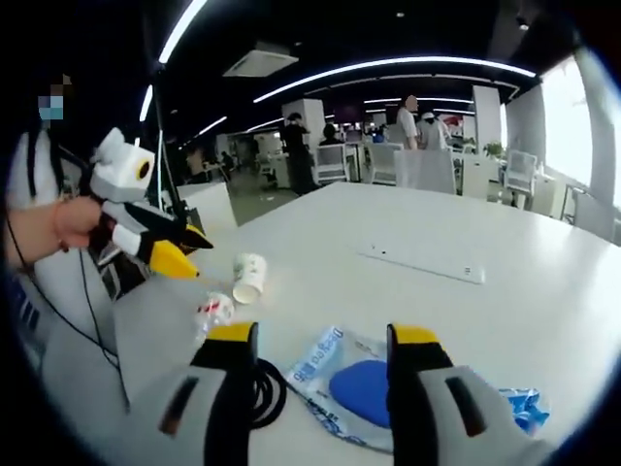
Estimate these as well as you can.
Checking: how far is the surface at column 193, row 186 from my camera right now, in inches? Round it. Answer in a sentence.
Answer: Seen from the camera, the surface at column 193, row 186 lies at a depth of 88 in.
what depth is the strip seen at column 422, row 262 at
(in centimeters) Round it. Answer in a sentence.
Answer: In camera coordinates, the strip seen at column 422, row 262 has a depth of 40 cm.
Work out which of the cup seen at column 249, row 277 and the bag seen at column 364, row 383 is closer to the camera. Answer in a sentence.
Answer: In this photo, of the cup seen at column 249, row 277 and the bag seen at column 364, row 383, the one closer to the camera is the bag.
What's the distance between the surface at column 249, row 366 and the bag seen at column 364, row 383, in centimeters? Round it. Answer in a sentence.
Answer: The surface at column 249, row 366 and the bag seen at column 364, row 383 are 18 cm apart.
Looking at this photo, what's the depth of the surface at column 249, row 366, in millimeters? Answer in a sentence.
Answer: The z-distance from the camera to the surface at column 249, row 366 is 69 mm.
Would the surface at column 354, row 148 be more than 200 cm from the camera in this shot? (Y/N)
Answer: Y
